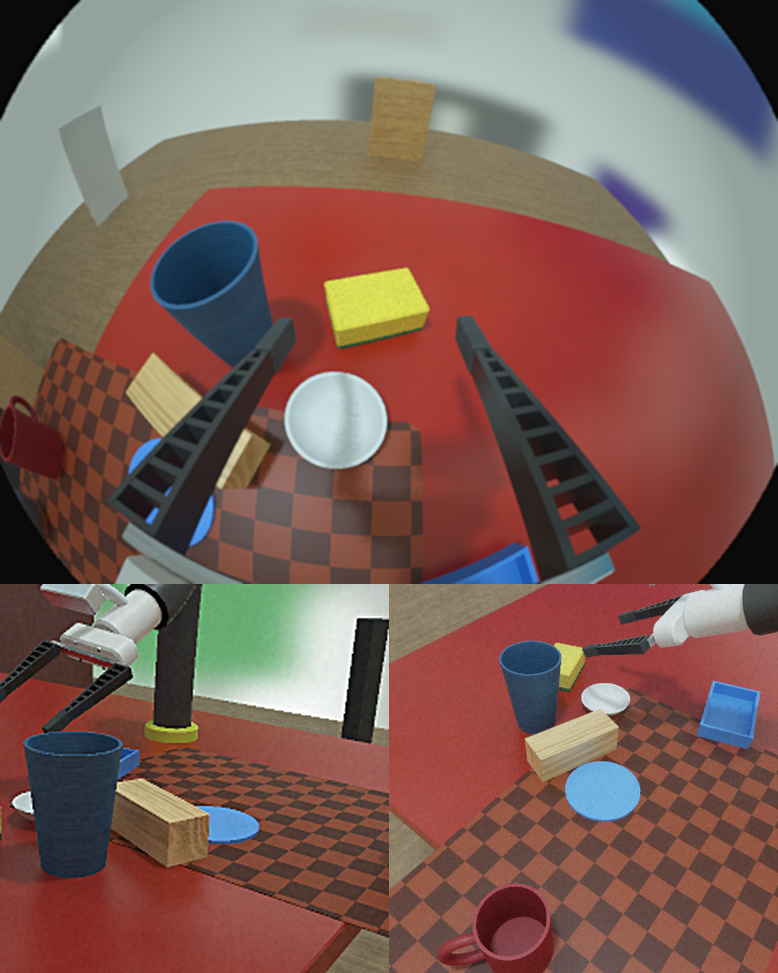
- how far away is the bowl located at column 335, row 420 from the camera in this shot
Use cm. Number only.
= 19.2
- How much farther from the viewer is the cup located at column 206, row 275 than the block located at column 174, row 403 in cm? Number only.
= 4.7
- When you look at this picture and think about how far things are from the camera, which would you say is nearer, the sponge located at column 374, row 307 or the point at column 580, row 236?
= sponge located at column 374, row 307
- Compute the norm of the vector from the cup located at column 206, row 275 to the sponge located at column 374, row 307. Use cm. Number only.
= 15.2
- Compute the depth of the point at column 452, row 302 in camera coordinates. Use cm. Number only.
= 29.3
